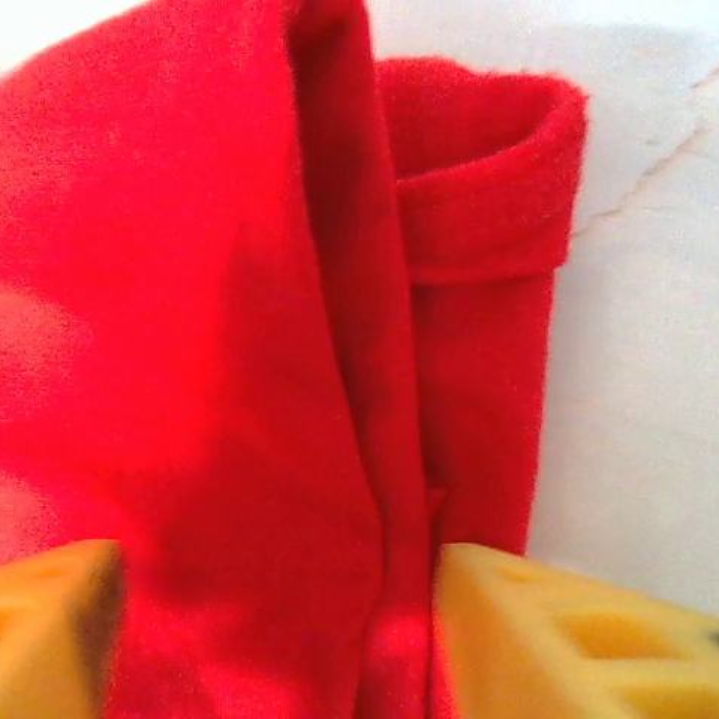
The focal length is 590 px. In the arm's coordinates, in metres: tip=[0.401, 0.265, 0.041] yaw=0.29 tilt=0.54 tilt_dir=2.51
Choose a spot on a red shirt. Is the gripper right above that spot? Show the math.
Red shirt: pixel (69, 331)
Going straight down, the gripper lands at: (284, 568)
Gap right in the image ≈ -0.038 m
Gap up in the image ≈ 0.038 m
Image right, in the arm's axes = (cos(yaw), sin(yaw)) = (cos(0.29), sin(0.29)) = (0.958, 0.286)
Image up, in the arm's axes = (-sin(yaw), cos(yaw)) = (-0.286, 0.958)
Move = gap right × image right + gap up × image up = -0.038 × (0.958, 0.286) + 0.038 × (-0.286, 0.958) = (-0.047, 0.026) m
New position = tip + move = (0.401, 0.265) + (-0.047, 0.026) = (0.354, 0.291) m
Distance to move = √((-0.047)² + 0.026²) = 0.054 m
Lined up (within 0.02 m)? 0.054 ≥ 0.02, so no
